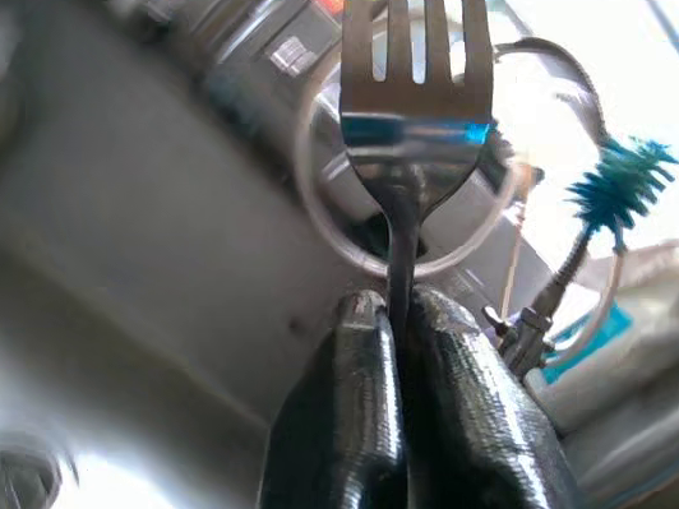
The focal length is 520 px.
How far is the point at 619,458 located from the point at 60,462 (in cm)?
43.7

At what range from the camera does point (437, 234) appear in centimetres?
54.5

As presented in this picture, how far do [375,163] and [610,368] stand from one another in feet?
1.429

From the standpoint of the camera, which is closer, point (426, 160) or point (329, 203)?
point (426, 160)

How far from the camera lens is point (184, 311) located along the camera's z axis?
52.0cm

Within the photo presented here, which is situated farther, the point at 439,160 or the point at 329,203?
the point at 329,203

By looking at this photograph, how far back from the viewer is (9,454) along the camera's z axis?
37.5cm

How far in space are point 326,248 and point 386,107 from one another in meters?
0.390

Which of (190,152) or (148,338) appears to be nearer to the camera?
(190,152)

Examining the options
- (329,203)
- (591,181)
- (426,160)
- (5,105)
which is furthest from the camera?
(329,203)

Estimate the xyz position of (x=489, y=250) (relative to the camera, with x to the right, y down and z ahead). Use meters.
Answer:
(0.166, -0.004, 0.557)

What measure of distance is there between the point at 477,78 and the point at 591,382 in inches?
17.43

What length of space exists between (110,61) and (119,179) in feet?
0.330

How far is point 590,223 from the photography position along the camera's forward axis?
347 millimetres

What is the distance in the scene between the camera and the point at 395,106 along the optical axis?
0.107m

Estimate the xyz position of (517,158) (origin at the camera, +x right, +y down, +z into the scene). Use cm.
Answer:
(18.7, -10.0, 52.7)

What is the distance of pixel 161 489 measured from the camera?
0.437m

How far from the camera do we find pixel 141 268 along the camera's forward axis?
1.647 ft

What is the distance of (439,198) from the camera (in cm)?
10.9

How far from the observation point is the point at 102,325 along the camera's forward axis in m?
0.513

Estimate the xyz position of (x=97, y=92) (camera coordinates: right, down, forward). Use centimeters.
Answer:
(-20.6, -13.8, 44.0)

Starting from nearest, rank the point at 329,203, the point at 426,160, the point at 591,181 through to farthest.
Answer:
the point at 426,160 → the point at 591,181 → the point at 329,203

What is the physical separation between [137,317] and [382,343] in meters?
0.497
